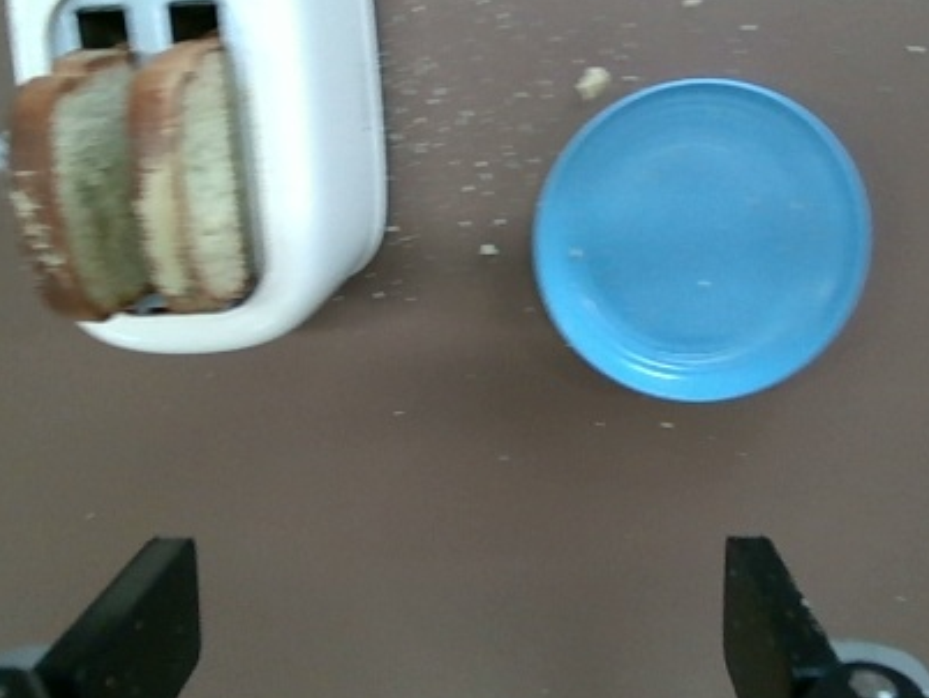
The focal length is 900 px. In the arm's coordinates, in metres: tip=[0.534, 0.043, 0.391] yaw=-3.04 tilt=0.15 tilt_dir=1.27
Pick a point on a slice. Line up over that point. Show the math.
Slice: at (68, 116)
Spot straight below the gripper: (540, 175)
Error right in the picture ≈ -0.174 m
Error up in the picture ≈ 0.063 m
Picture right, in the arm's axes = (cos(yaw), sin(yaw)) = (cos(-3.04), sin(-3.04)) = (-0.995, -0.101)
Picture up, in the arm's axes = (-sin(yaw), cos(yaw)) = (0.101, -0.995)
Move = error right * picture right + error up * picture up = -0.174 * (-0.995, -0.101) + 0.063 * (0.101, -0.995) = (0.179, -0.045) m
Goal = tip + move = (0.534, 0.043) + (0.179, -0.045) = (0.713, -0.002) m
Distance to move = sqrt(0.179^2 + (-0.045)^2) = 0.185 m
Lined up to begin with (within 0.02 m)? 0.185 >= 0.02, so no
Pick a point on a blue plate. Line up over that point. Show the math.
Blue plate: at (701, 225)
Spot straight below the gripper: (540, 175)
Error right in the picture ≈ 0.098 m
Error up in the picture ≈ -0.031 m
Picture right, in the arm's axes = (cos(yaw), sin(yaw)) = (cos(-3.04), sin(-3.04)) = (-0.995, -0.101)
Picture up, in the arm's axes = (-sin(yaw), cos(yaw)) = (0.101, -0.995)
Move = error right * picture right + error up * picture up = 0.098 * (-0.995, -0.101) + (-0.031) * (0.101, -0.995) = (-0.101, 0.021) m
Goal = tip + move = (0.534, 0.043) + (-0.101, 0.021) = (0.433, 0.064) m
Distance to move = sqrt((-0.101)^2 + 0.021^2) = 0.103 m
Lined up to begin with (within 0.02 m)? 0.103 >= 0.02, so no
